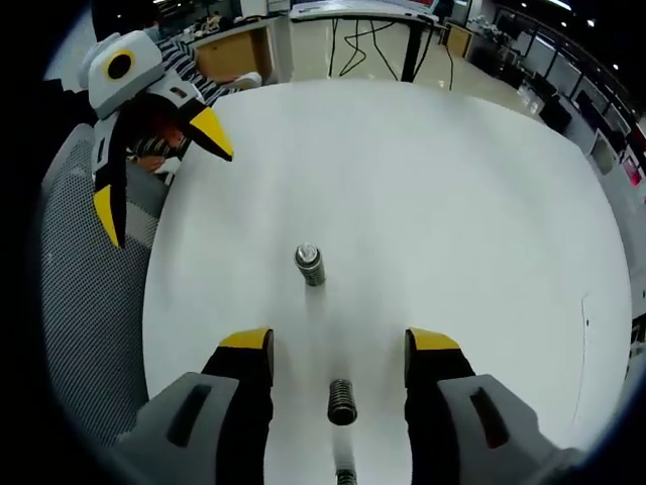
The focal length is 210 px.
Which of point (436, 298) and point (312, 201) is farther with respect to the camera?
point (312, 201)

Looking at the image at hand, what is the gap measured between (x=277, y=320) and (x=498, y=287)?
8.03 inches

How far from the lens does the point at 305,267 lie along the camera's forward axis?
0.382 ft

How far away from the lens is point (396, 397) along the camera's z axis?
4.91 inches

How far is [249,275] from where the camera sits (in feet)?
0.553

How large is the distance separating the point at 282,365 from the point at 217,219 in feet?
0.485

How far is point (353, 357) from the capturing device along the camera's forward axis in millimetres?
141

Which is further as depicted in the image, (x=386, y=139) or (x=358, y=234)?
(x=386, y=139)

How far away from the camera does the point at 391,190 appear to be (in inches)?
7.95

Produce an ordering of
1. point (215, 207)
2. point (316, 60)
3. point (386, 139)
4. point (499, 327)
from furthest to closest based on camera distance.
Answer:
point (316, 60) → point (386, 139) → point (215, 207) → point (499, 327)

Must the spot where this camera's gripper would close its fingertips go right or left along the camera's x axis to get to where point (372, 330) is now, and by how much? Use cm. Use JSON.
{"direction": "right", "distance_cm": 2.7}

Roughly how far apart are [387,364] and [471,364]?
8.0 cm

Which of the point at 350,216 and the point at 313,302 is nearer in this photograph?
the point at 313,302

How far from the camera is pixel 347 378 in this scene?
134mm

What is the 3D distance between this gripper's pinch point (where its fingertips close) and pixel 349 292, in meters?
0.043

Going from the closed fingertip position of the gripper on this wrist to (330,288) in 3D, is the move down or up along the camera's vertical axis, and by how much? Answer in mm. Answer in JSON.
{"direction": "up", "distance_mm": 23}

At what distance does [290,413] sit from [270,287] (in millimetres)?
106

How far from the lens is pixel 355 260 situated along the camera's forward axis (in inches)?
6.81

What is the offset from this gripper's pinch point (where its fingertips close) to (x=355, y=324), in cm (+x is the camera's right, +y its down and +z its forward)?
(1.4, 0.3, 2.6)

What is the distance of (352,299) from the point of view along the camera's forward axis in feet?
0.524

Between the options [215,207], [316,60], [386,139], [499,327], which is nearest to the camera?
[499,327]

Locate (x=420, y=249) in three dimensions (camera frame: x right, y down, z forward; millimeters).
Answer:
(78, 10, 176)

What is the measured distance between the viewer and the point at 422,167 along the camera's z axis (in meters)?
0.216

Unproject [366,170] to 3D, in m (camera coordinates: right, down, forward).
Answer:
(0.037, -0.070, 0.213)

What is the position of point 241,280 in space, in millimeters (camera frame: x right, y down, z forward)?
(-75, 36, 167)

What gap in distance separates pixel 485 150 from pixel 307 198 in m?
0.269

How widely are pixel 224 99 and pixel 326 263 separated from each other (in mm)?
369
